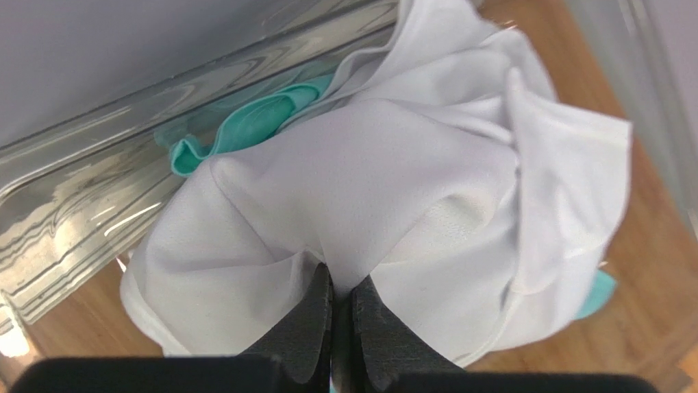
How much distance separates the camera from the spot at pixel (309, 298)? Report lengths in cm. Answer: 10.9 cm
How much distance separates the camera from the spot at pixel (121, 325)? Report lengths in cm. Answer: 26.6 cm
How much distance separates the camera from the spot at pixel (66, 299)? Report lengths in cm. Answer: 25.7 cm
How much distance separates the camera from the spot at pixel (73, 24)? Report lengths in cm. Answer: 26.0 cm
How much distance separates the camera from the spot at pixel (27, 362)? Report lengths in cm. Answer: 25.0 cm
